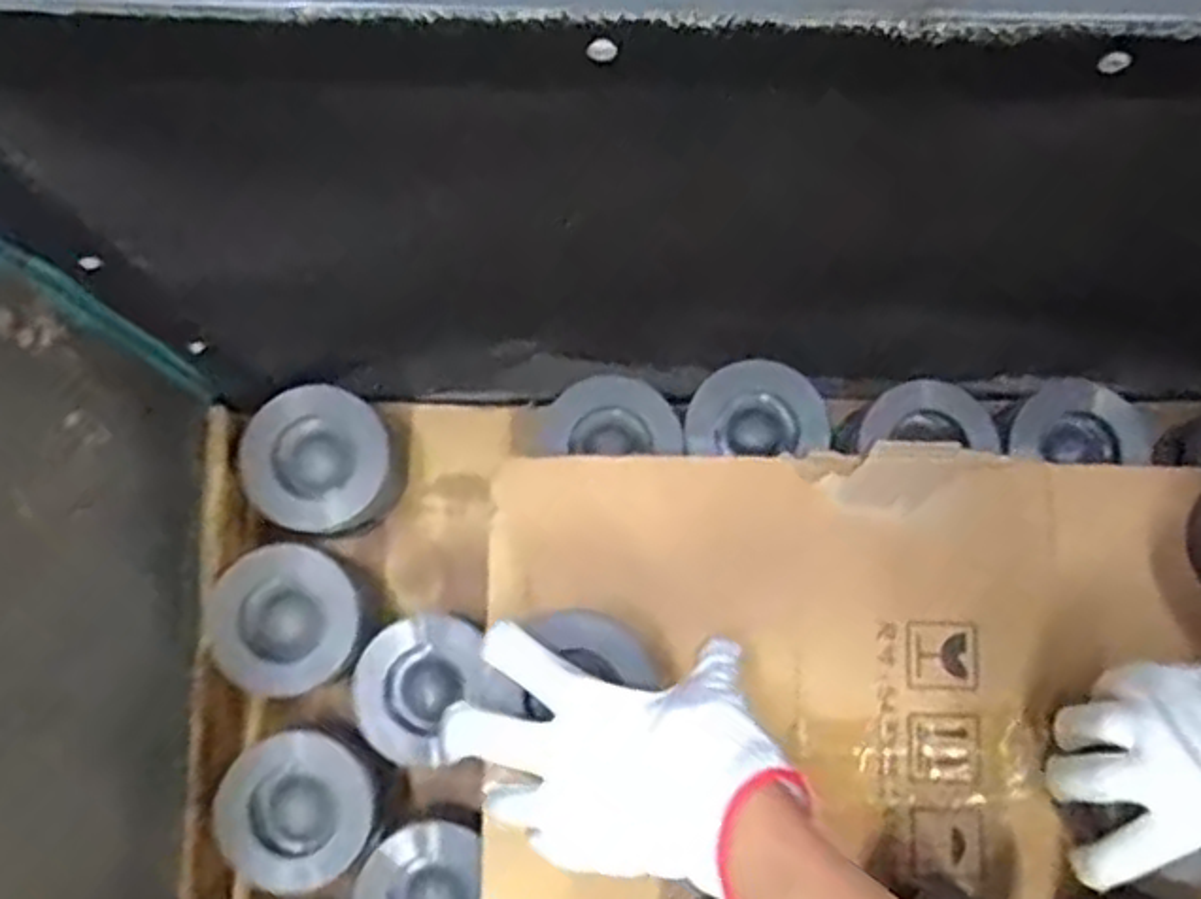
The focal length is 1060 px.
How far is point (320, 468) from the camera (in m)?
0.638
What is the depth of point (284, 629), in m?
0.627
